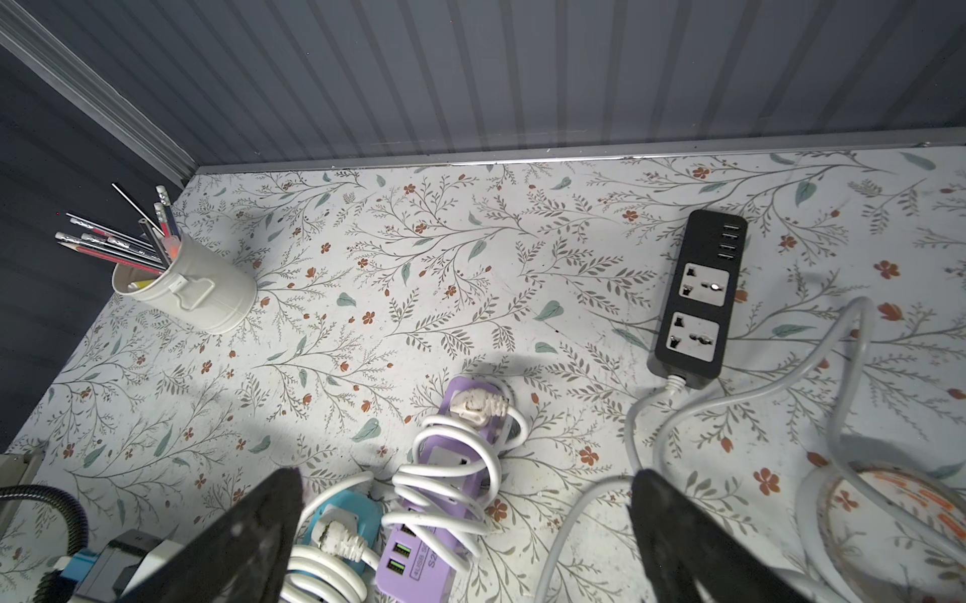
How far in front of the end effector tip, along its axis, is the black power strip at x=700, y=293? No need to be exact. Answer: 21 centimeters.
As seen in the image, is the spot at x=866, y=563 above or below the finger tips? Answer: Below.
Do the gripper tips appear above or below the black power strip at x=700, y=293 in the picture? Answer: Below.
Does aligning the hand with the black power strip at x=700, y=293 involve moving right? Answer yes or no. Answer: Yes.
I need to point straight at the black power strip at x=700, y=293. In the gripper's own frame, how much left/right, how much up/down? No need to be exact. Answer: Right: 21 centimeters, down: 4 centimeters.
